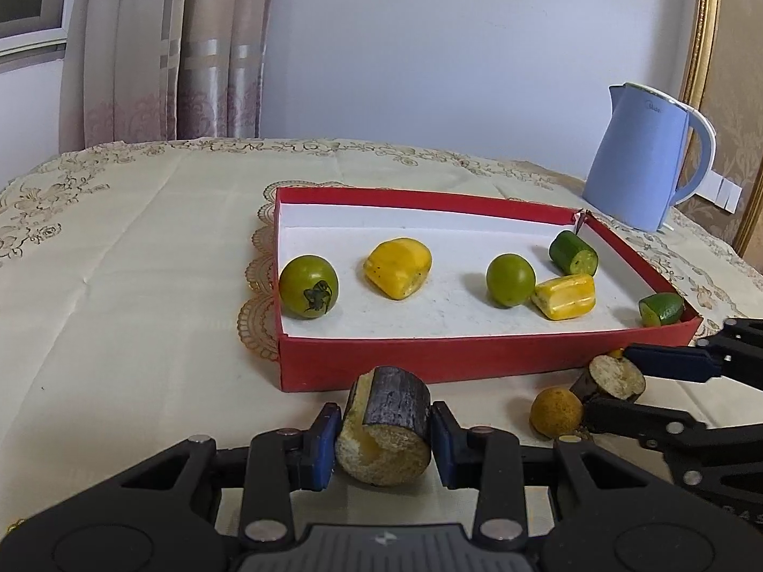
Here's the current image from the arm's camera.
Q: Looking at the picture, what's the actual width of the yellow fruit @ x=398, y=266 in cm? Roughly is fine. Leave out the unit.
A: 4
Q: So how far away from us is the red-walled tray @ x=455, y=309 in this picture in cm? Roughly is fine. Leave out the unit.
A: 26
